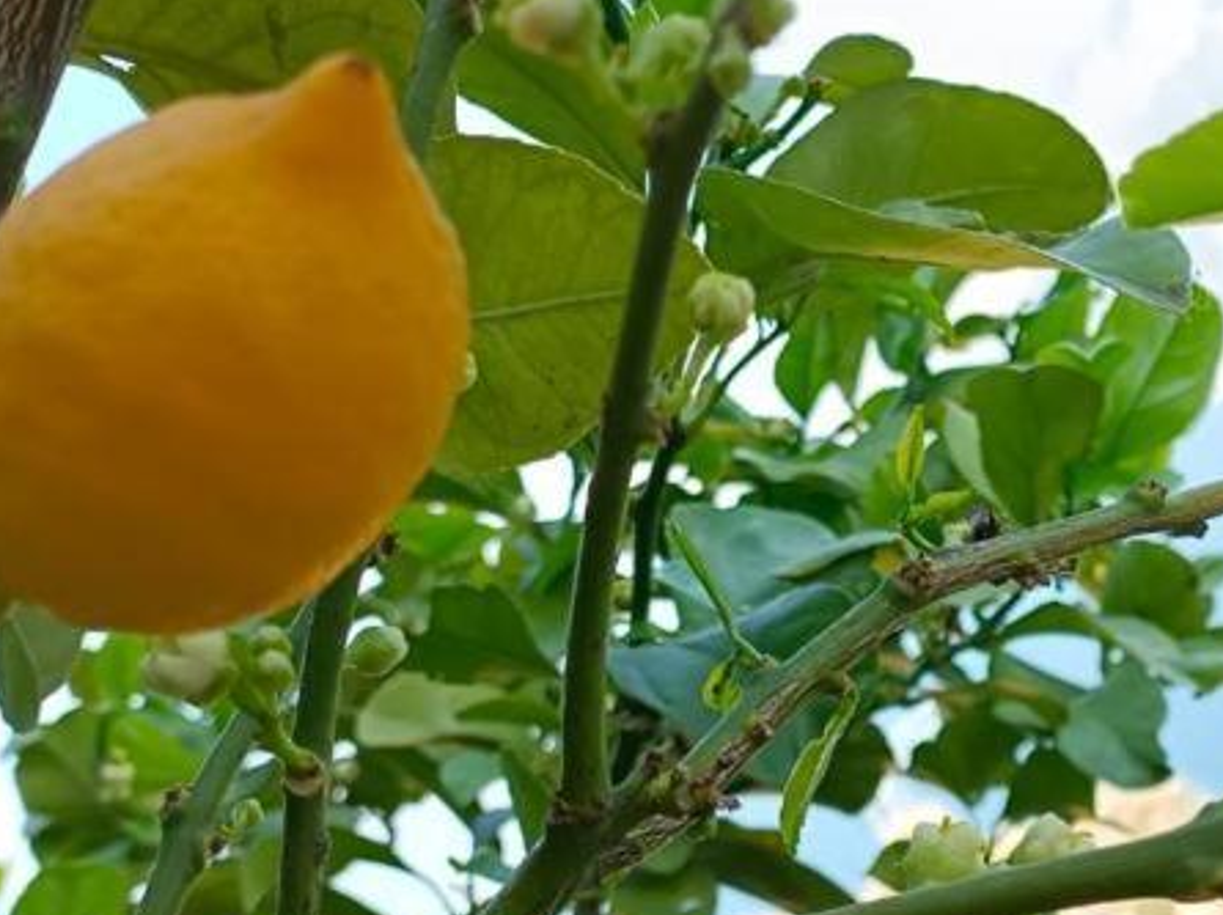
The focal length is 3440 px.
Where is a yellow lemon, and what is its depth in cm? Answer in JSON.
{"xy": [202, 361], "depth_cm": 40.1}
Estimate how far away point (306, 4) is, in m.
0.590
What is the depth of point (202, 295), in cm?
40.1
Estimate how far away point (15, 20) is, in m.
0.484
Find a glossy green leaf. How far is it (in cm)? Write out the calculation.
Pixel: (900, 237)
Edge pixels: (704, 210), (1188, 273)
Size in pixels = √((1188 - 704)² + (273 - 210)²) = 488 px
Actual size ≈ 8.4 cm
Distance = focal length × actual size / size in pixels = 3440 × 8.4 / 488 = 59.2 cm
